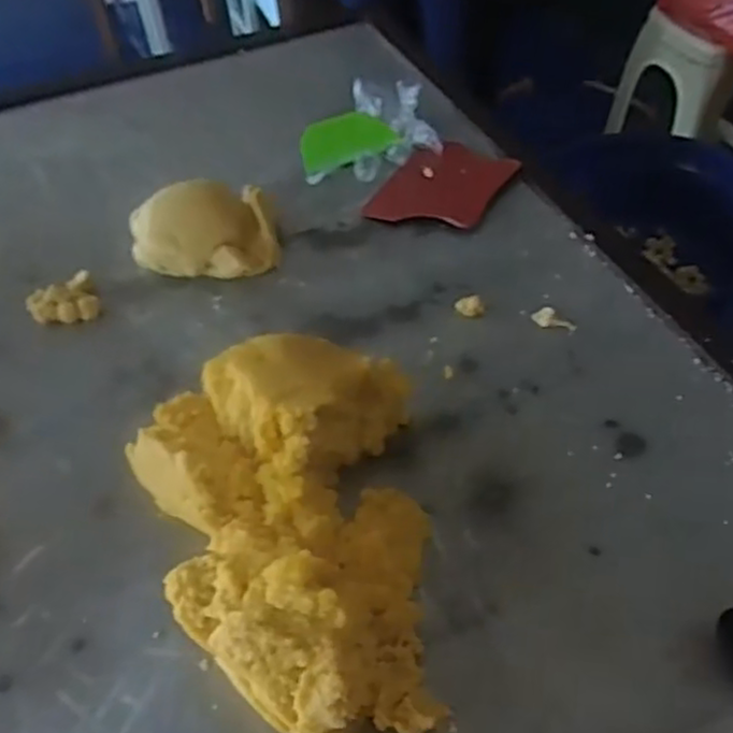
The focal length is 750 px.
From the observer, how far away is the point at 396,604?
521 millimetres

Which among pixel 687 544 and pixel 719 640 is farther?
pixel 687 544

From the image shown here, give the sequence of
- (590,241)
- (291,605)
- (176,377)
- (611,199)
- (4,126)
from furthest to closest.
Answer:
(611,199), (4,126), (590,241), (176,377), (291,605)

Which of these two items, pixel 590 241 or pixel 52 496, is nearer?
pixel 52 496

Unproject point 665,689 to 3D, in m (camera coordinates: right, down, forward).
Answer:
(0.208, 0.224, 0.478)

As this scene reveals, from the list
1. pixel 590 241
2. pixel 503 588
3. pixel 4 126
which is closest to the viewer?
pixel 503 588

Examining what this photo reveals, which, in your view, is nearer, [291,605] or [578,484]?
[291,605]

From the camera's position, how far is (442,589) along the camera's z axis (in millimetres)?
555

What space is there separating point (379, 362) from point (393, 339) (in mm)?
104

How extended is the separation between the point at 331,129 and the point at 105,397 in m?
0.465

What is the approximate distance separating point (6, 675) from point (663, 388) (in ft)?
1.939

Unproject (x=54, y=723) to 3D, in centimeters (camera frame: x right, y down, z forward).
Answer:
(-21.9, 25.2, 50.0)

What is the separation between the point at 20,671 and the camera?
1.741 feet

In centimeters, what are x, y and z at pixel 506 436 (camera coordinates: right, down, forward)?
(12.4, 6.5, 65.1)

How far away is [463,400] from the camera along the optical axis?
0.686 metres

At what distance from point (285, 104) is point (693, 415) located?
0.684 metres

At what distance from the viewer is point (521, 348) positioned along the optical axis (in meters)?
0.728

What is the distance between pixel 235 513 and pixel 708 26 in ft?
5.174

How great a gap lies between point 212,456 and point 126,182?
0.514m

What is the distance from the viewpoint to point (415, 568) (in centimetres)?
55.5

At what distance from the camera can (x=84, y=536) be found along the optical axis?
0.610m

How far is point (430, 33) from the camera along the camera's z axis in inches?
68.49

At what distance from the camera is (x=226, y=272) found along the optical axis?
81.8 cm
